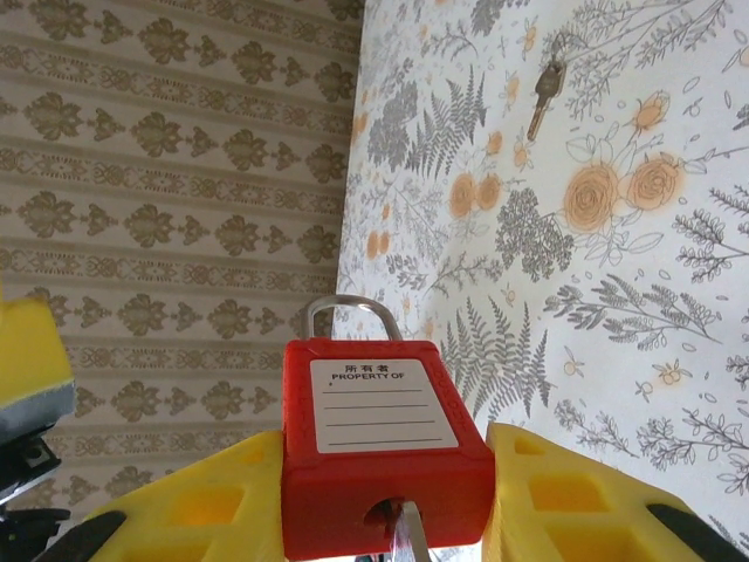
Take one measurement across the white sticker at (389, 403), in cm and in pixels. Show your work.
Actual span ≈ 2.5 cm
Edge pixels: (314, 407), (438, 401)
Span in the image = √((438 - 314)² + (407 - 401)²) = 124 px
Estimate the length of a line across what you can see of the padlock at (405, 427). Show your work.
Actual span ≈ 3.6 cm
Edge pixels: (284, 427), (474, 427)
Span in the image = 474 - 284 = 190 px
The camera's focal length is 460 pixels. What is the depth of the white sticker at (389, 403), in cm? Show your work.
Depth = focal length × actual span / span in the image = 460 × 2.5 / 124 = 9.3 cm
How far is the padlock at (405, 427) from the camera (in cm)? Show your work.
Depth = focal length × actual span / span in the image = 460 × 3.6 / 190 = 8.7 cm
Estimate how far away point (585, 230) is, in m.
0.276
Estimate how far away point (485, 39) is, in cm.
39.2
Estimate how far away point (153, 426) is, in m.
0.743
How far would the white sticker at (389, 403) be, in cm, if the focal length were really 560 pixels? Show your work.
Depth = focal length × actual span / span in the image = 560 × 2.5 / 124 = 11.3 cm
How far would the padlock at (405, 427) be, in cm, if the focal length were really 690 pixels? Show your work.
Depth = focal length × actual span / span in the image = 690 × 3.6 / 190 = 13.1 cm
